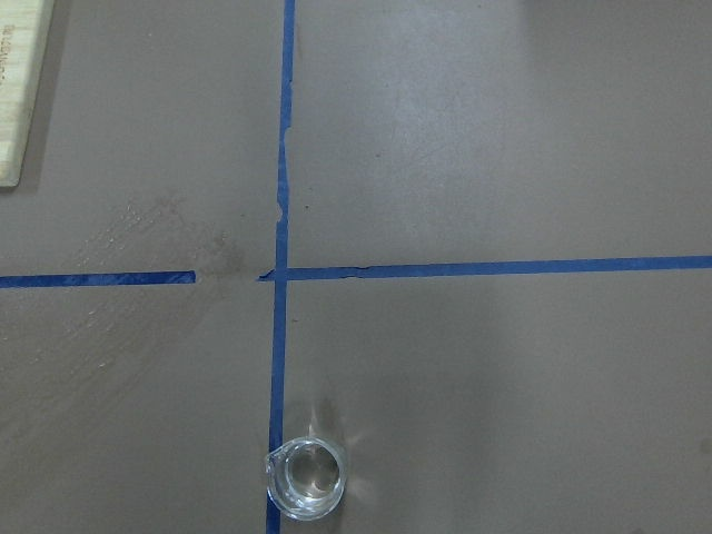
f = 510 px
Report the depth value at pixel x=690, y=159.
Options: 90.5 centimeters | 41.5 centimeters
41.5 centimeters
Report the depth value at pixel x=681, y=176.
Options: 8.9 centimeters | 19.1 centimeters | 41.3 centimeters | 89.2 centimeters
41.3 centimeters
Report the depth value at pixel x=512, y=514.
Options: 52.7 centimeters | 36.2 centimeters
36.2 centimeters
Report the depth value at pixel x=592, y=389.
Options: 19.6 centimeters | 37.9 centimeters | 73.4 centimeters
37.9 centimeters
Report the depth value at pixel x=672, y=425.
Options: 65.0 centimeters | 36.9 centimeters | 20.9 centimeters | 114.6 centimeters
36.9 centimeters
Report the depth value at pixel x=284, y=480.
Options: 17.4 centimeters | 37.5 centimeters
37.5 centimeters
